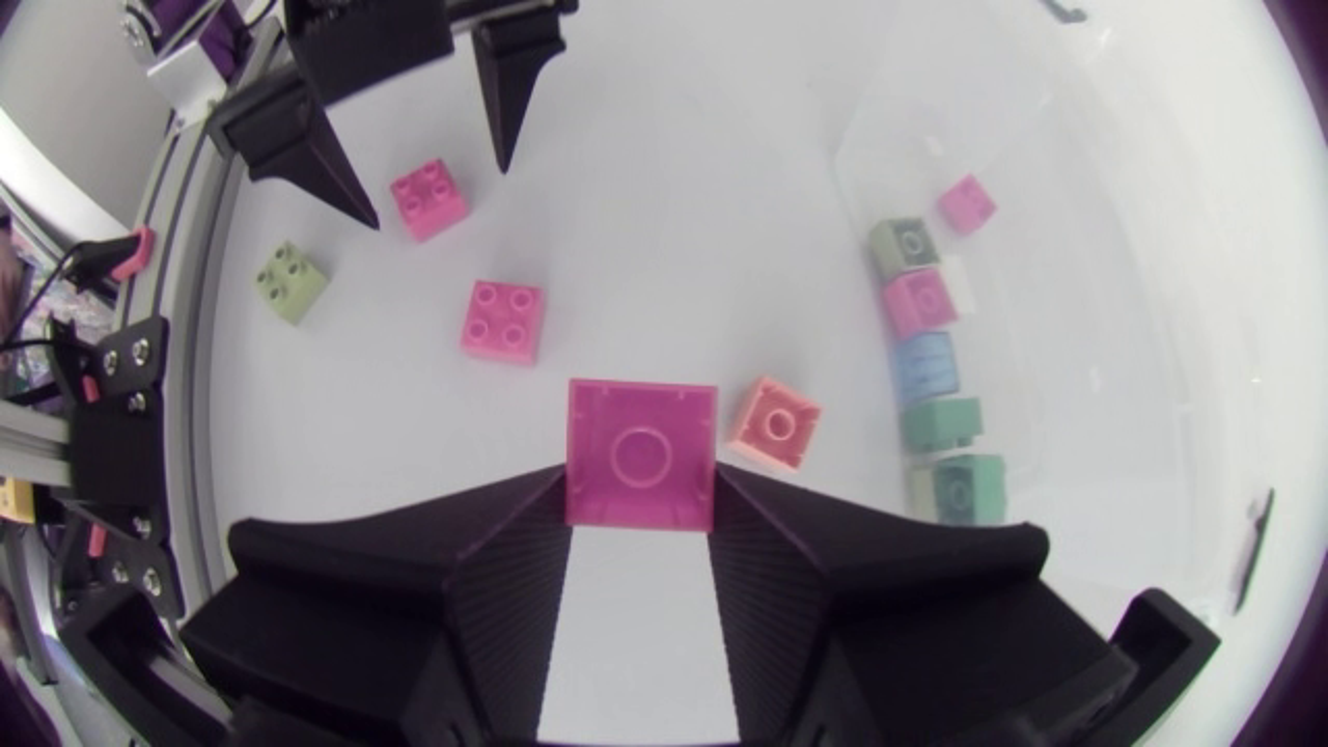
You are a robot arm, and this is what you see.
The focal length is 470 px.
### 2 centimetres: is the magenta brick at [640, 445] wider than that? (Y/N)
Y

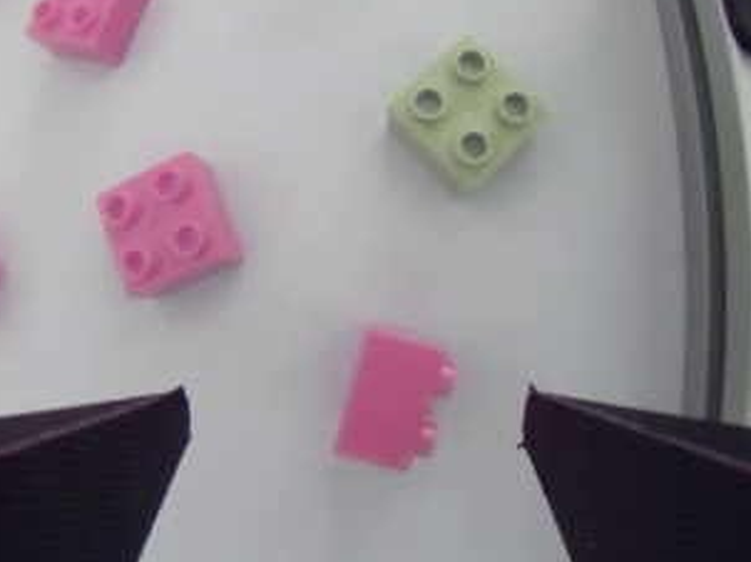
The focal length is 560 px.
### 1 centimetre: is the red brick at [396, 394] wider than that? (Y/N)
Y

